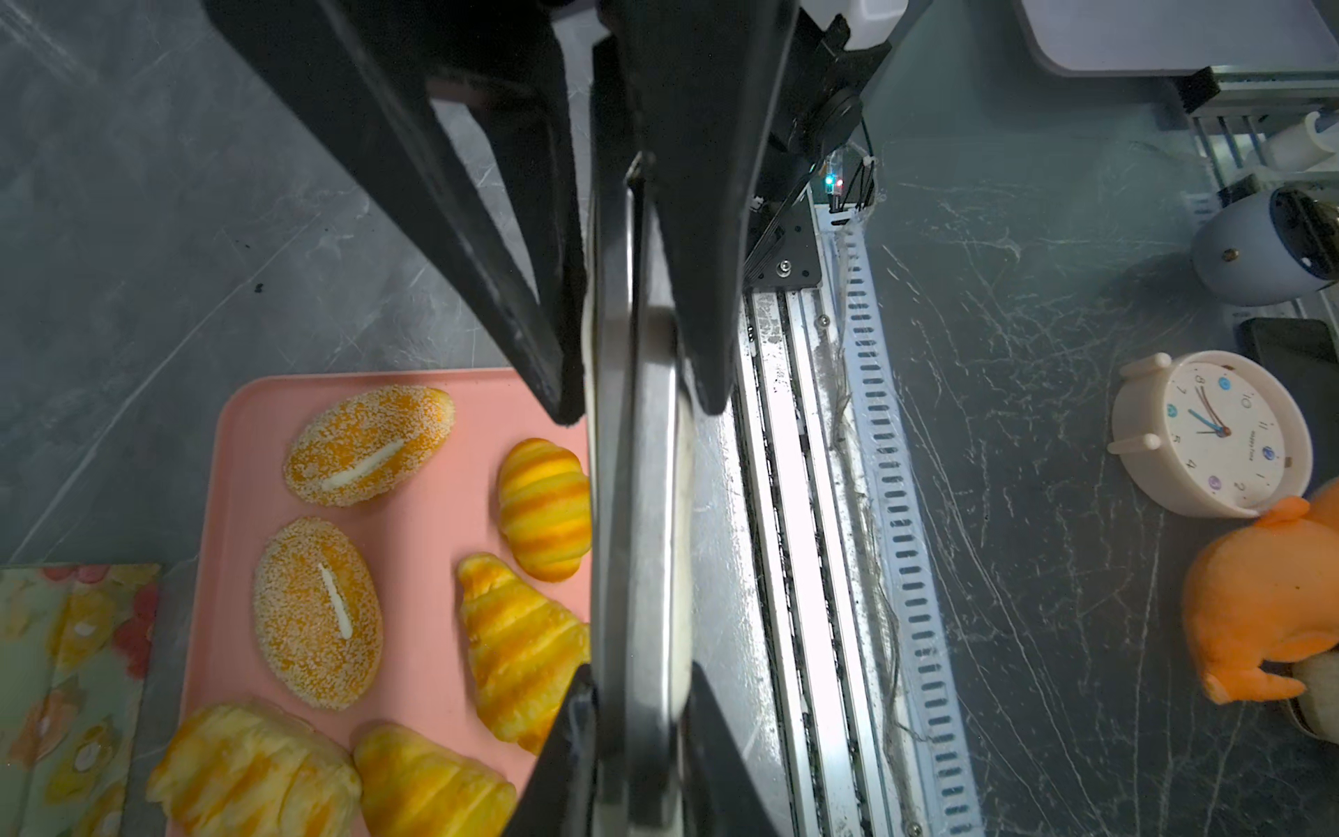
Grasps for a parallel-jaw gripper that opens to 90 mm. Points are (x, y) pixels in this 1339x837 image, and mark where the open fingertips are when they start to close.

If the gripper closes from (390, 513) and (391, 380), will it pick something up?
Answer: Yes

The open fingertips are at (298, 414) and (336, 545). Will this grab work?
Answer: No

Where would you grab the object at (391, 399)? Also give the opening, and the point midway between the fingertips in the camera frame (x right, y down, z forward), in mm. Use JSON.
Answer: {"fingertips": [[357, 390], [398, 511]], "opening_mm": 87, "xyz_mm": [-182, 17, 322]}

